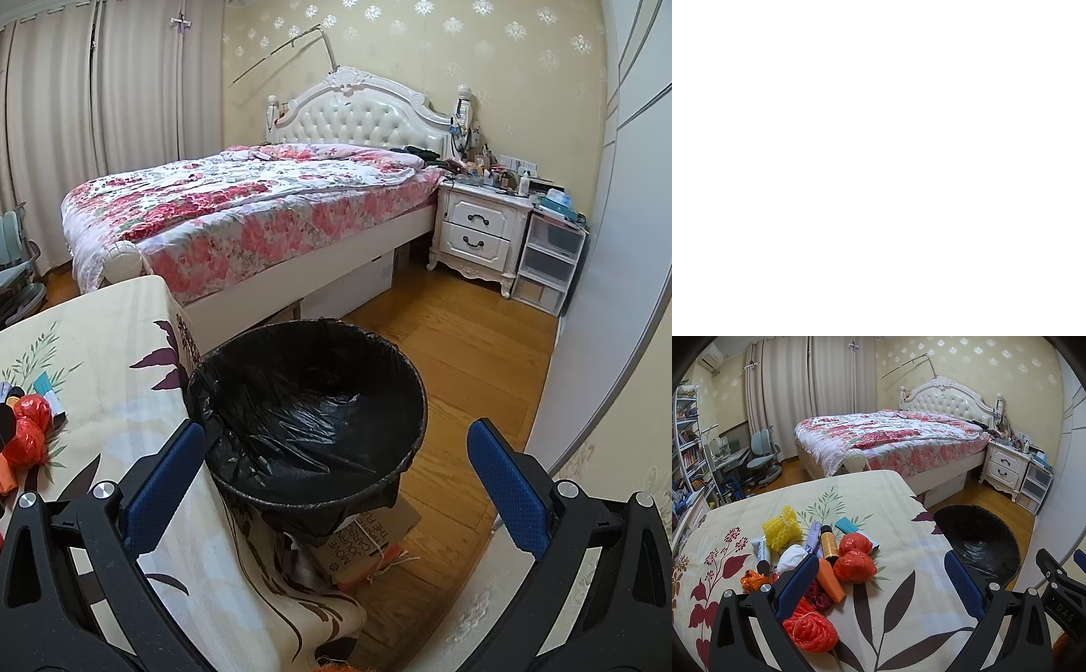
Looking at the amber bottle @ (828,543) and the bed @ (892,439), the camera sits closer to the amber bottle.
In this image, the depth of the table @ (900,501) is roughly thirty-three centimetres.
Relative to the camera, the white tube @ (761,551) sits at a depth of eighteen centimetres.
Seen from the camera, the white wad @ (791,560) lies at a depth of sixteen centimetres.
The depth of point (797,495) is thirty-six centimetres.
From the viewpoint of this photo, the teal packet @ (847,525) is twenty-six centimetres away.
